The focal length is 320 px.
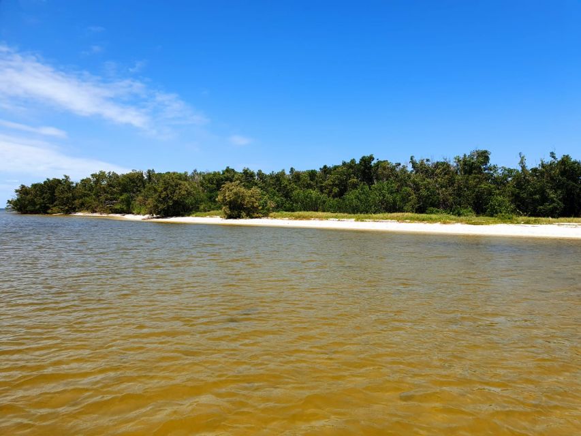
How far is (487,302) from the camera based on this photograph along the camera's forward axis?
980 centimetres

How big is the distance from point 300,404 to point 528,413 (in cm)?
315

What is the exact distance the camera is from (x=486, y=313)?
8750 mm

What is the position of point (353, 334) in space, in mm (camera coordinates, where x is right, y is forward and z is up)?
(1415, 7168, -2594)

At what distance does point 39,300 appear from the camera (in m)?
9.52

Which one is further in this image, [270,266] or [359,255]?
[359,255]

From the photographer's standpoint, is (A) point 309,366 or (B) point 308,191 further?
(B) point 308,191

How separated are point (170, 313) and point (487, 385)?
7.11 m

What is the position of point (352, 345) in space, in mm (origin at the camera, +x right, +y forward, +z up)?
(1262, 6535, -2601)

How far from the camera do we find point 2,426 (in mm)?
4027

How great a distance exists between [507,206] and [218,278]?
57.4 metres

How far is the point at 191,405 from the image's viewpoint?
447 centimetres

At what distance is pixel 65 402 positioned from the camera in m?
4.58

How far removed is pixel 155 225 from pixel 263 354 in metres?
54.6

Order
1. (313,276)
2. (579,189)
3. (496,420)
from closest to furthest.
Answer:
(496,420)
(313,276)
(579,189)

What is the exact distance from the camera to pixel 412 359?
235 inches

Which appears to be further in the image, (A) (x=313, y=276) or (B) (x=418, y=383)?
(A) (x=313, y=276)

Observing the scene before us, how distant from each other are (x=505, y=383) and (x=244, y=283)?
8.55 m

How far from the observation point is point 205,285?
38.1ft

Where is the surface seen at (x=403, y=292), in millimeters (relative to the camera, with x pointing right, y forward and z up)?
(3862, 10961, -2548)

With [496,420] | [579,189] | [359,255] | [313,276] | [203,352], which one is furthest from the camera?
[579,189]

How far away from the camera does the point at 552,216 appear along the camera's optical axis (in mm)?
51938

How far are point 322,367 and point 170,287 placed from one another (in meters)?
7.43
